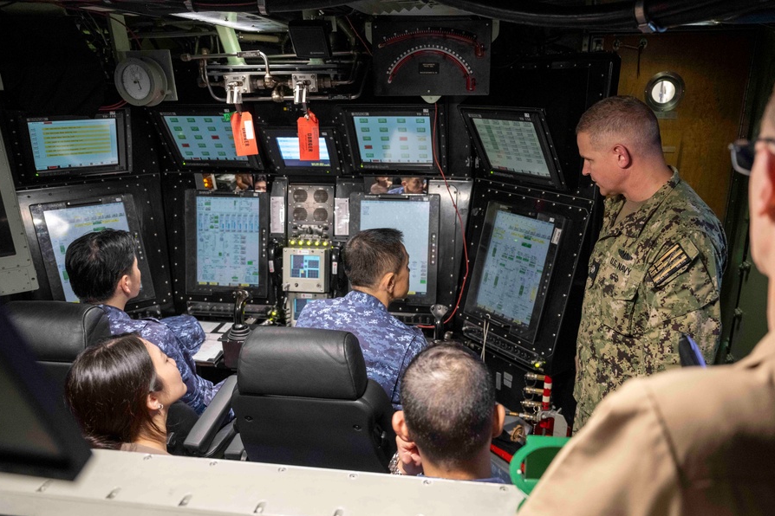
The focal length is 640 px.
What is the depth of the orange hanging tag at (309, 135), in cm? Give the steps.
Edge pixels: (307, 108), (310, 161)
Real size ≈ 28.1 cm
Size in pixels = √((310 - 307)² + (161 - 108)²) = 53 px
Distance = focal length · real size / size in pixels = 640 · 28.1 / 53 = 339.3 cm
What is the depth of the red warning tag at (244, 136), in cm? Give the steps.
Edge pixels: (240, 112), (247, 156)
Real size ≈ 24.5 cm
Size in pixels = √((247 - 240)² + (156 - 112)²) = 45 px
Distance = focal length · real size / size in pixels = 640 · 24.5 / 45 = 348.4 cm
